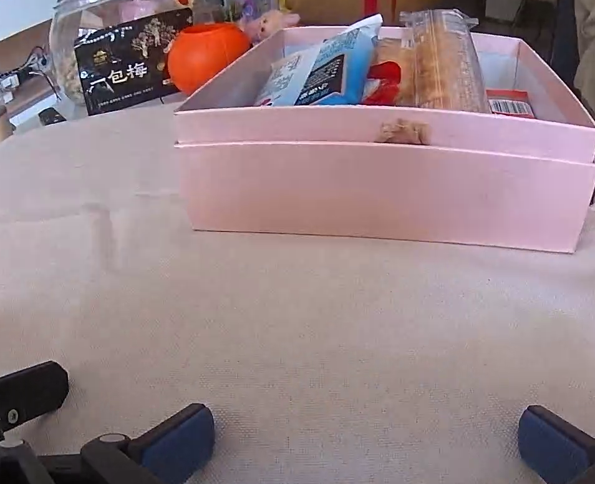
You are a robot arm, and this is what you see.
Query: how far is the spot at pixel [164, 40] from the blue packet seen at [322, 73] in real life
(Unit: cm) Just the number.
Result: 71
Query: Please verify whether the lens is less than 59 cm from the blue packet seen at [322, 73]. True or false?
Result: True.
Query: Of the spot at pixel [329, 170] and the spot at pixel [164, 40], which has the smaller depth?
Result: spot at pixel [329, 170]
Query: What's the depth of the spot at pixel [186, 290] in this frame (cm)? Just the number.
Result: 21
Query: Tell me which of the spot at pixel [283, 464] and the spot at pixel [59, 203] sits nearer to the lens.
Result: spot at pixel [283, 464]
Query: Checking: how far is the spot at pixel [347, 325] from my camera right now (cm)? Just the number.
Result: 18
